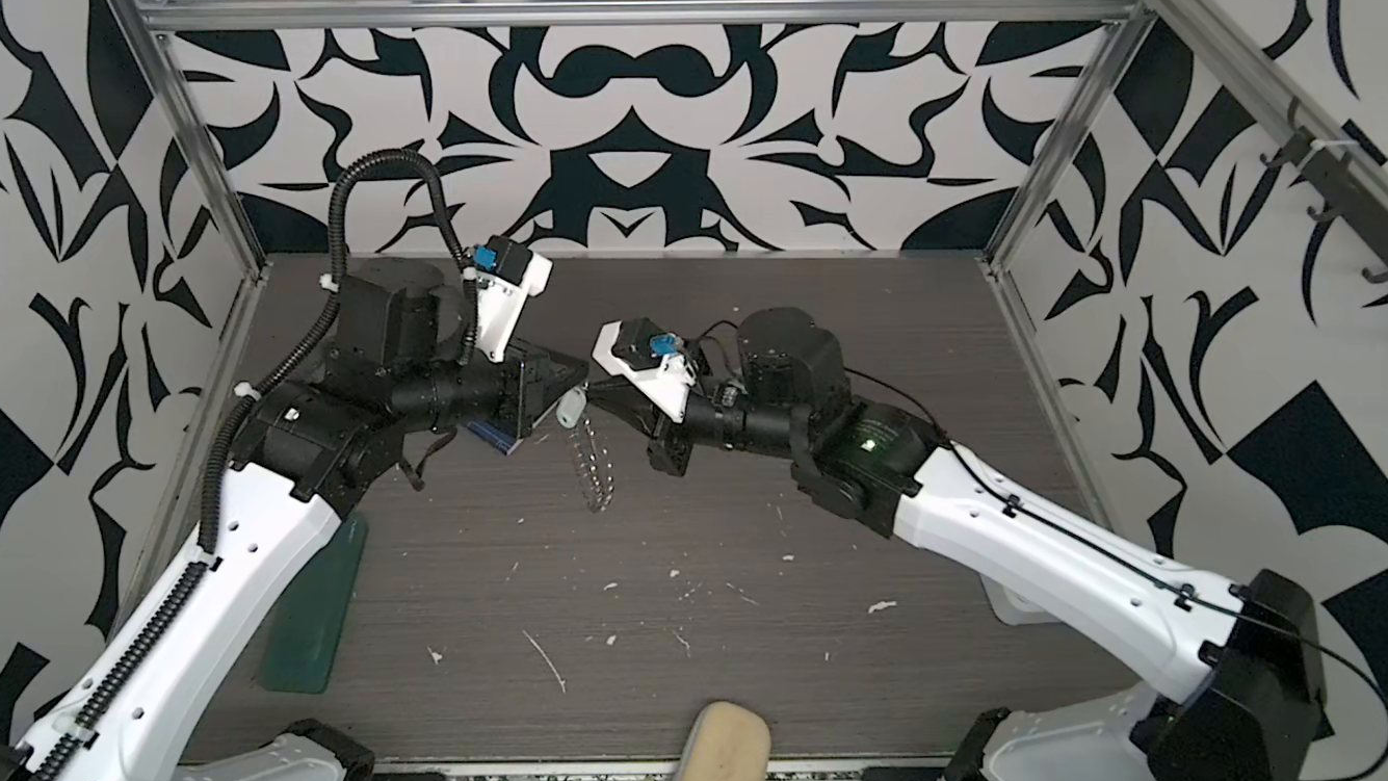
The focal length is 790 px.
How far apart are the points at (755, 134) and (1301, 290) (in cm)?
62.5
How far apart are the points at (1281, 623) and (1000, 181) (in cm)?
87.5
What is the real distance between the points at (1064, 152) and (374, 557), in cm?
106.2
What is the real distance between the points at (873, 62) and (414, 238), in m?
0.709
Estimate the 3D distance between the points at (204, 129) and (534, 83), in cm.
46.0
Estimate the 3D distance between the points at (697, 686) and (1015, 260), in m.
0.850
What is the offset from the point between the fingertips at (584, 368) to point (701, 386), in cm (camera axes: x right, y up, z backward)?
9.3, -1.2, 5.4
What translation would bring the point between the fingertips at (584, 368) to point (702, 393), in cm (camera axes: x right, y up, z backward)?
9.3, -1.7, 6.0
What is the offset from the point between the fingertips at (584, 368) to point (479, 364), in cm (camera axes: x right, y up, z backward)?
-7.8, 0.7, 8.9
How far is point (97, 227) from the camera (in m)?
0.900
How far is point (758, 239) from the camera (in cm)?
126.6
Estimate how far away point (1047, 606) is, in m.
0.488
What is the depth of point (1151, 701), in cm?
51.3
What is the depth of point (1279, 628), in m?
0.421
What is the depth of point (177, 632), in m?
0.416
